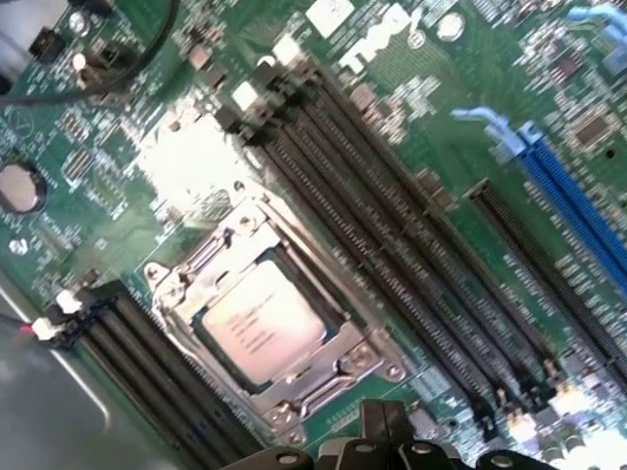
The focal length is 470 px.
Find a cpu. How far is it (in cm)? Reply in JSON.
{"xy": [258, 328], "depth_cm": 18.8}
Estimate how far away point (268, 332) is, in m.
0.19
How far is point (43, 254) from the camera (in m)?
0.21
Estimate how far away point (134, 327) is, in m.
0.21
